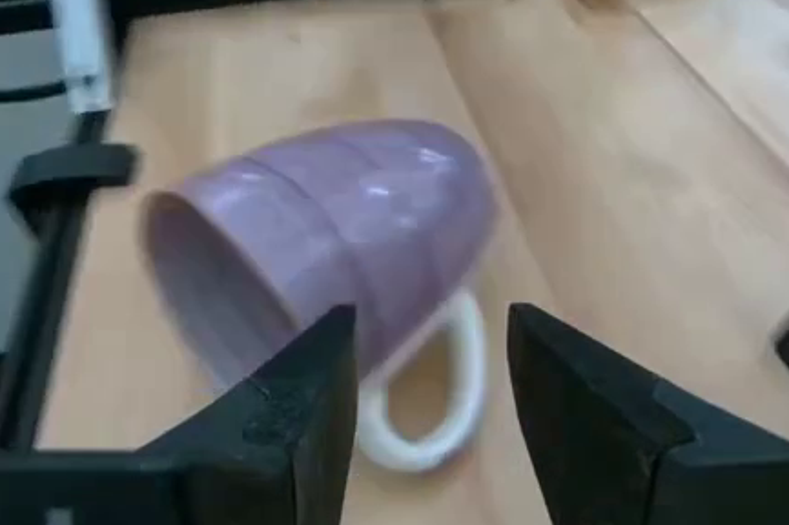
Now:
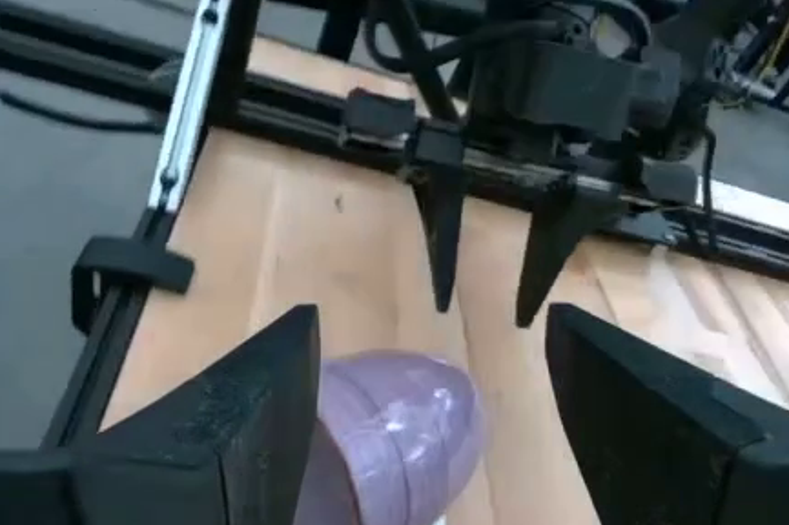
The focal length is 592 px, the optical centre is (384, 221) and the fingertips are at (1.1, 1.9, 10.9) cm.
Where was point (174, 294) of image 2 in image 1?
[117, 186]
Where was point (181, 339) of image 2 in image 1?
[135, 225]
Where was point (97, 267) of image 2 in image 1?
[33, 184]
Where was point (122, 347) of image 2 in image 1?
[71, 253]
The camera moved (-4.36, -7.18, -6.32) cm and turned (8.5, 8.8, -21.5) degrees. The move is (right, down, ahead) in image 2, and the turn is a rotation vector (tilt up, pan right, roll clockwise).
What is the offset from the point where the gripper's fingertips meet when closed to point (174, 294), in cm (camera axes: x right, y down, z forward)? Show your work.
Match in image 1: (117, 186)
Lens distortion: small
Without the rotation = (117, 186) rotated by (-8.5, -8.8, 21.5) degrees = (22, 152)
Disparity in x = 22 - 174 = -152 px
Pixels from centre = 22 - 384 = -362 px
Depth = (focal length × move right - pixels from centre × move ahead) / disparity = (592 × (-4.36) - (-362) × (-6.32)) / (-152) = (-2581.12 - 2287.84) / (-152) = -4868.96 / (-152) = 32.0 cm
Right of the camera = (x - centre x) × depth / focal length = (174 - 384) × 32.0 / 592 = -11.4 cm
Down from the camera = (y - centre y) × depth / focal length = (294 - 221) × 32.0 / 592 = 3.9 cm
From the fingertips = (right, down, depth) - fingertips = (-11.4, 3.9, 32.0) - (1.1, 1.9, 10.9) = (-12.5, 2.0, 21.1) cm
Would closing now pinch that exact spot? no
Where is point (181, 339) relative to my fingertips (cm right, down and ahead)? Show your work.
Match in image 1: (135, 225)
Lens distortion: small
Without the rotation = (135, 225) rotated by (-8.5, -8.8, 21.5) degrees = (22, 198)
Disparity in x = 22 - 181 = -159 px
Pixels from centre = 22 - 384 = -362 px
Depth = (focal length × move right - pixels from centre × move ahead) / disparity = (592 × (-4.36) - (-362) × (-6.32)) / (-159) = (-2581.12 - 2287.84) / (-159) = -4868.96 / (-159) = 30.6 cm
Right of the camera = (x - centre x) × depth / focal length = (181 - 384) × 30.6 / 592 = -10.5 cm
Down from the camera = (y - centre y) × depth / focal length = (339 - 221) × 30.6 / 592 = 6.1 cm
From the fingertips = (right, down, depth) - fingertips = (-10.5, 6.1, 30.6) - (1.1, 1.9, 10.9) = (-11.6, 4.2, 19.7) cm
Would closing now pinch that exact spot? no
